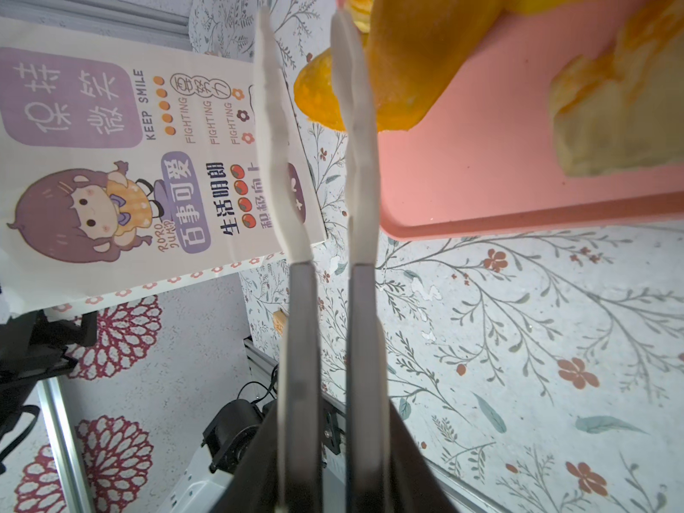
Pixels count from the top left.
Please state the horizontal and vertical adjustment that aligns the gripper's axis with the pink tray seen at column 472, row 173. Right: 94 millimeters / up: 44 millimeters.
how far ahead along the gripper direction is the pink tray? 129 millimeters.
